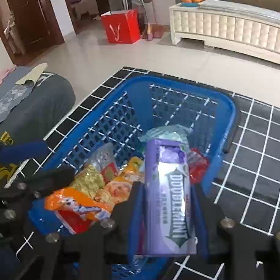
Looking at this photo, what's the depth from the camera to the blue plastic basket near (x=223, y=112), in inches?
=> It's 8.5 inches away.
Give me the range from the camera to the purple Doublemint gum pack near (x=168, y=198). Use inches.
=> Somewhere near 3.9 inches.
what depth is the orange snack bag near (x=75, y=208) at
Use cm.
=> About 17.3 centimeters.
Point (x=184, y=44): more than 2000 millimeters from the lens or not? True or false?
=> False.
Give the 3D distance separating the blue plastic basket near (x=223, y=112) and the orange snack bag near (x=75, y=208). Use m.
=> Approximately 0.205 meters.
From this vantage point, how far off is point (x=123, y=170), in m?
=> 0.258 meters, roughly.
